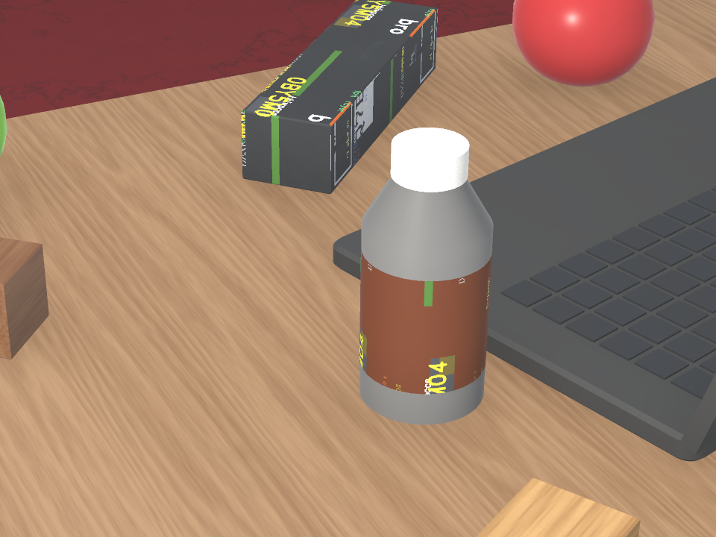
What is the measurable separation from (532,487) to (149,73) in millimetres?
2605

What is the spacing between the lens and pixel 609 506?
63.6cm

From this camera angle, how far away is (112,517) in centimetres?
62.6

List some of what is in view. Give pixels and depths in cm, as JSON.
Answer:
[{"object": "box", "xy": [338, 95], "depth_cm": 86.6}]

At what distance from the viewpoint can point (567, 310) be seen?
28.89 inches

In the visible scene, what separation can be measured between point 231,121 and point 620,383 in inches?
12.85

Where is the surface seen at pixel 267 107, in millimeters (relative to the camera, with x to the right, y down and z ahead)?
(-46, -81, 852)

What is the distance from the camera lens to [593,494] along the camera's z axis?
642 mm

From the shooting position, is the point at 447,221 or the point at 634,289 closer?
the point at 447,221

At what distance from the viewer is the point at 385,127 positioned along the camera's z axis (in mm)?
924

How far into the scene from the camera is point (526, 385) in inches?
27.80

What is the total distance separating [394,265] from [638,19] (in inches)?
13.80

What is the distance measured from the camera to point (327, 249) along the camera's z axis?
805mm

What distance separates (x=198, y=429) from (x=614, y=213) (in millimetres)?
251

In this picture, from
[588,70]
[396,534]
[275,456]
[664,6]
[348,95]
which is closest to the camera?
[396,534]

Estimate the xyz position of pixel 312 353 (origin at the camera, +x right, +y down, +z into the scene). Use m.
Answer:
(-0.020, 0.036, 0.726)

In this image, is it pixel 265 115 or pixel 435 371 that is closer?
pixel 435 371

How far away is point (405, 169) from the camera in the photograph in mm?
639
